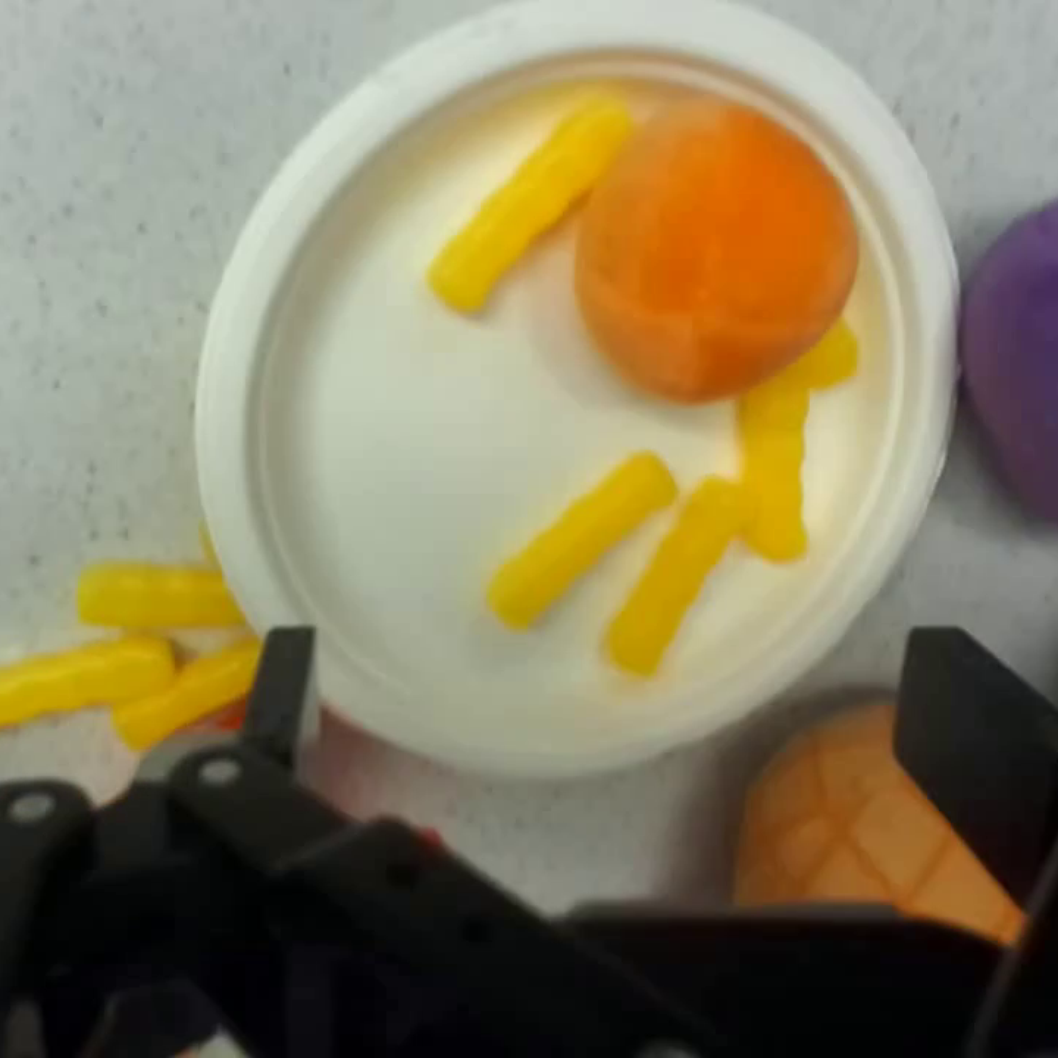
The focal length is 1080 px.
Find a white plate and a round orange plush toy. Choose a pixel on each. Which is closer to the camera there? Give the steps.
White plate: at (409, 428), depth ≈ 24.5 cm
Round orange plush toy: at (716, 244), depth ≈ 19.6 cm
Compare the depths: 19.6 < 24.5
Answer: round orange plush toy
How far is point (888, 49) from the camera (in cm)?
23.5
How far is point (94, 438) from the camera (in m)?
0.239
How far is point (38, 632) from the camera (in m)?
0.254
